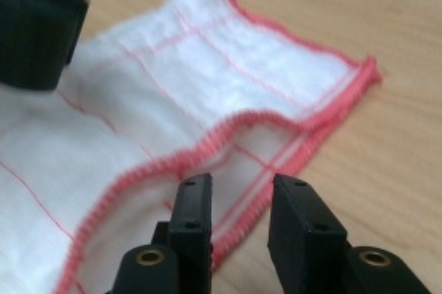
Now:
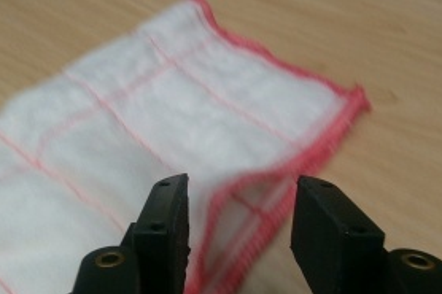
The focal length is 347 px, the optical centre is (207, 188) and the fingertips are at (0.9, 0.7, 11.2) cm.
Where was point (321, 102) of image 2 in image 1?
[334, 73]
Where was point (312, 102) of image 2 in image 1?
[325, 73]
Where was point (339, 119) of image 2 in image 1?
[351, 89]
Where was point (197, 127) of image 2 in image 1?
[218, 91]
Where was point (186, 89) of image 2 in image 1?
[208, 56]
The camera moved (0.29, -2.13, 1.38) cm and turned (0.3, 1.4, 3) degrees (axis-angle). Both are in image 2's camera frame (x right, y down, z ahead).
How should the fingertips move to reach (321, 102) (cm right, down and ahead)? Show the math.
Match in image 1: (334, 73)
Lens distortion: small
With the camera's turn undone = (334, 73) rotated by (-0.3, -1.4, -3) degrees = (318, 70)
Disparity in y = 70 - 102 = -32 px
Pixels from centre = 70 - 188 = -118 px
Depth = (focal length * move down - pixels from centre * move ahead) / disparity = (347 * (-2.13) - (-118) * 1.38) / (-32) = (-739.11 - (-162.84)) / (-32) = -576.27 / (-32) = 18.0 cm
Right of the camera = (x - centre x) * depth / focal length = (321 - 207) * 18.0 / 347 = 5.9 cm
Down from the camera = (y - centre y) * depth / focal length = (102 - 188) * 18.0 / 347 = -4.5 cm
From the fingertips = (right, down, depth) - fingertips = (5.9, -4.5, 18.0) - (0.9, 0.7, 11.2) = (5.0, -5.2, 6.8) cm
Between the fingers? no
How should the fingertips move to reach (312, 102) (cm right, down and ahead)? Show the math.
Match in image 1: (325, 73)
Lens distortion: small
With the camera's turn undone = (325, 73) rotated by (-0.3, -1.4, -3) degrees = (309, 70)
Disparity in y = 70 - 102 = -32 px
Pixels from centre = 70 - 188 = -118 px
Depth = (focal length * move down - pixels from centre * move ahead) / disparity = (347 * (-2.13) - (-118) * 1.38) / (-32) = (-739.11 - (-162.84)) / (-32) = -576.27 / (-32) = 18.0 cm
Right of the camera = (x - centre x) * depth / focal length = (312 - 207) * 18.0 / 347 = 5.4 cm
Down from the camera = (y - centre y) * depth / focal length = (102 - 188) * 18.0 / 347 = -4.5 cm
From the fingertips = (right, down, depth) - fingertips = (5.4, -4.5, 18.0) - (0.9, 0.7, 11.2) = (4.5, -5.2, 6.8) cm
Between the fingers? no
